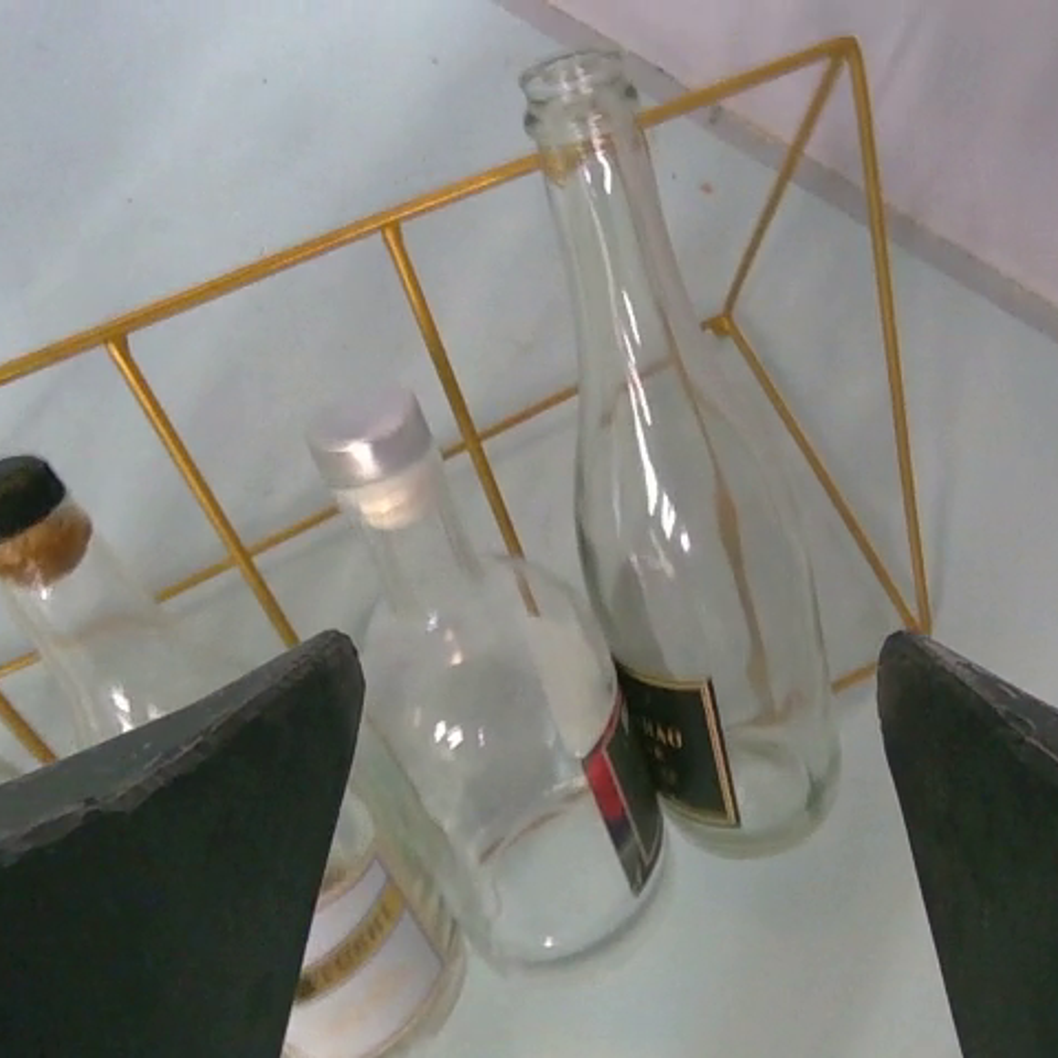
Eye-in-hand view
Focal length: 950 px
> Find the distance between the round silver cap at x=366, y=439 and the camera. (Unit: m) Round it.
About 0.26 metres from the camera.
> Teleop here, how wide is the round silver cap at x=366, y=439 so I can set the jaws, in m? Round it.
Approximately 0.03 metres.
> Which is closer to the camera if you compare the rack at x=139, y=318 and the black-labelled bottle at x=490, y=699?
The rack, by the look of it.
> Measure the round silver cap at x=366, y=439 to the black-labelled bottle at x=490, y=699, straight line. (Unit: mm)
About 101 millimetres apart.
